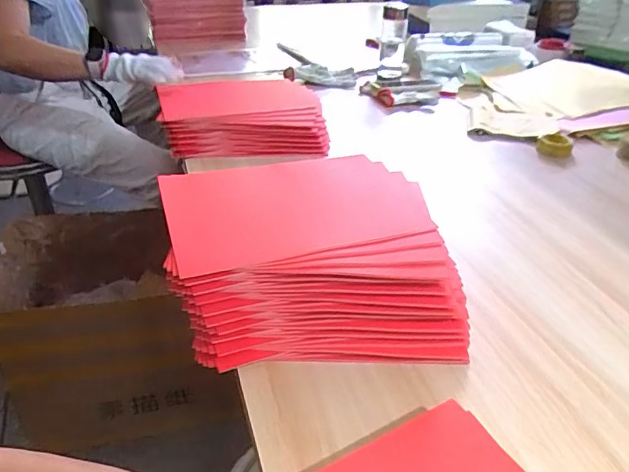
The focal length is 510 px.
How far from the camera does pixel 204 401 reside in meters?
1.28

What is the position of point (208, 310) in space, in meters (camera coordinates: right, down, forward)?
(-0.108, 0.076, 0.518)

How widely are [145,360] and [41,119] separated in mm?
628

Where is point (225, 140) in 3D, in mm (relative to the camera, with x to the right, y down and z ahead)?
(-167, -180, 952)

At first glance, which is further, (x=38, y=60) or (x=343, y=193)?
(x=38, y=60)

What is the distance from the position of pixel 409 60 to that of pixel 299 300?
46.11 inches

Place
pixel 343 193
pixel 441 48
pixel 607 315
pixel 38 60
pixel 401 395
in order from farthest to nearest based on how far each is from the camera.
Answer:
1. pixel 441 48
2. pixel 38 60
3. pixel 343 193
4. pixel 607 315
5. pixel 401 395

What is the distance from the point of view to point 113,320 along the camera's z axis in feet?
3.63

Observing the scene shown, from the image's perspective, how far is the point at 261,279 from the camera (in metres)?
0.53

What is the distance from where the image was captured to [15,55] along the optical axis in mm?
1035

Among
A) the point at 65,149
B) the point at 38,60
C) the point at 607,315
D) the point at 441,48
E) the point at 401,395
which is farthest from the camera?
the point at 441,48

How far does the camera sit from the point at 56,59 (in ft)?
3.36

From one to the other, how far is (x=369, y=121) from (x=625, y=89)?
0.66 m

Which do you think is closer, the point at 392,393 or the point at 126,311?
the point at 392,393

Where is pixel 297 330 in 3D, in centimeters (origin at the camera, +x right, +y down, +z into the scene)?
(-1.8, 10.1, 54.1)

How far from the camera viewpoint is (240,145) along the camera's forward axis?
0.96 metres

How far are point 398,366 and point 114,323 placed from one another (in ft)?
2.55

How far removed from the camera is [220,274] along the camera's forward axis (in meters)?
0.52

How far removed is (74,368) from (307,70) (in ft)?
3.06

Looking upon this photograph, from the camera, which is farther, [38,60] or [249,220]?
[38,60]

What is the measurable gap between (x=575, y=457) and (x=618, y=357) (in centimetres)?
14.9

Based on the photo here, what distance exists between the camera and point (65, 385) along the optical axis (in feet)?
3.83

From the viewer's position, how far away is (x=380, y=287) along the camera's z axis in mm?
535
